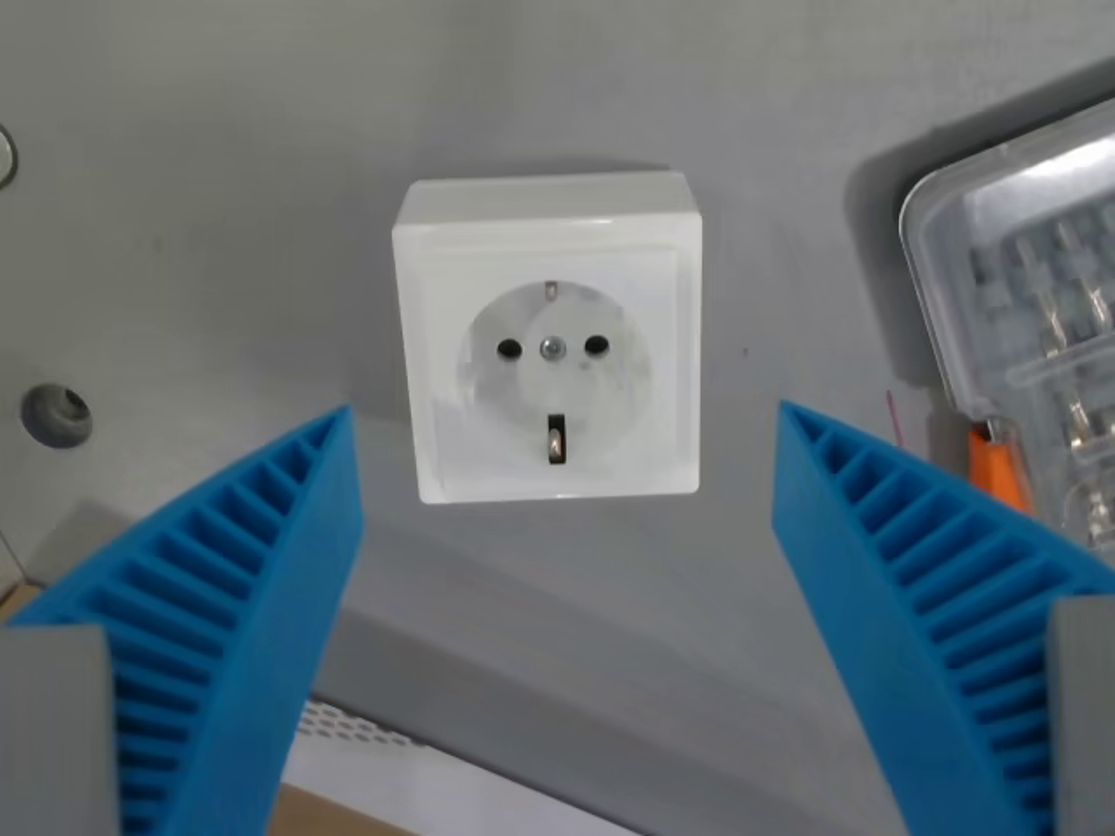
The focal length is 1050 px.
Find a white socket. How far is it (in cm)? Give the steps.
Position in the image: (551, 288)
Edges: (545, 178), (558, 497)
Apparent span = sqrt((558 - 545)**2 + (497 - 178)**2) = 319 px
Actual span ~ 7.1 cm
Distance = focal length * actual span / apparent span = 1050 * 7.1 / 319 = 23.4 cm
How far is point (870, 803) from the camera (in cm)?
32.0
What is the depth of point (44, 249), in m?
0.253
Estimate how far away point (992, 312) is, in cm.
24.2
